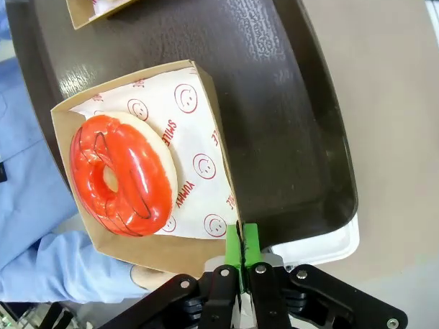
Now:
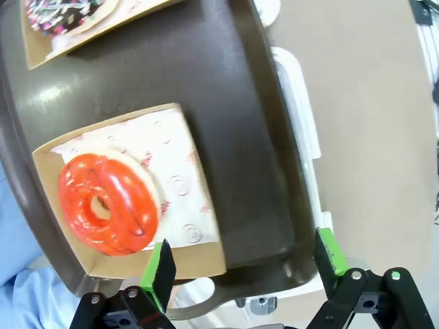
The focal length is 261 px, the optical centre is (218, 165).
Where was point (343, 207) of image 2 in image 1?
[366, 173]
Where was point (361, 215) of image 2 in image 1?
[383, 182]
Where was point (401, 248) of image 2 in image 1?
[422, 218]
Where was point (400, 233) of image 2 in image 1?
[421, 202]
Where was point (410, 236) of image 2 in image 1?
[431, 207]
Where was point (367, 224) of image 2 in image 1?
[389, 191]
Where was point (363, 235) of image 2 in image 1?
[385, 202]
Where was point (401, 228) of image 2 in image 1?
[422, 197]
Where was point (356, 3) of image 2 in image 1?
out of view
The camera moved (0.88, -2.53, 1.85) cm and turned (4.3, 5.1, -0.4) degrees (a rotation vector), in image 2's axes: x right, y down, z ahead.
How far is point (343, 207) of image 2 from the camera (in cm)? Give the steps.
Match in image 1: (366, 173)
Lens distortion: too large to triangulate
Estimated depth: about 42.7 cm
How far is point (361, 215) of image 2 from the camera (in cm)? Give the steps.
Match in image 1: (383, 182)
Lens distortion: too large to triangulate
Estimated depth: about 42.7 cm
